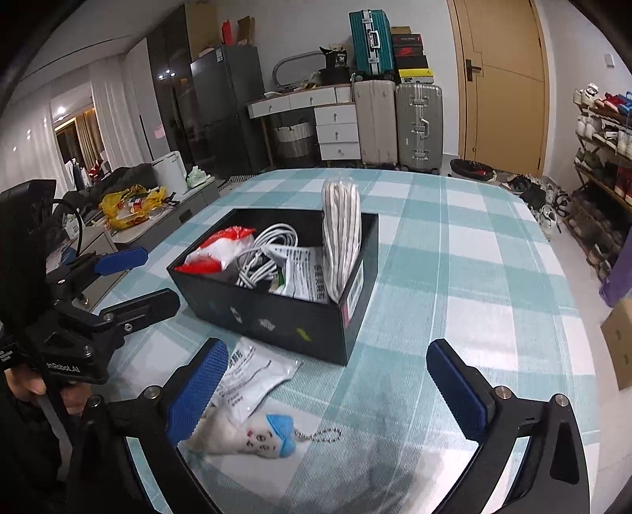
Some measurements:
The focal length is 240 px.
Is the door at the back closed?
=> Yes, it's closed.
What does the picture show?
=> A two-jawed gripper reaches over a table with a checked cloth, where a dark open box holds a coiled white cable and packets, with suitcases, a door and a shoe rack in the room behind.
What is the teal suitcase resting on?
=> A grey suitcase.
the depth at point (x=280, y=241) (m)? Format: JSON
=> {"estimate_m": 0.250}
